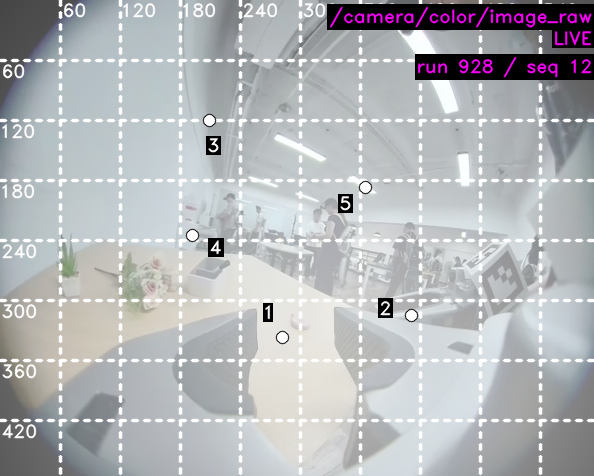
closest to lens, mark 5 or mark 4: Mark 4
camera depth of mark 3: 1.90m
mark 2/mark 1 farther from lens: Mark 1
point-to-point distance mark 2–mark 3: 3.39m
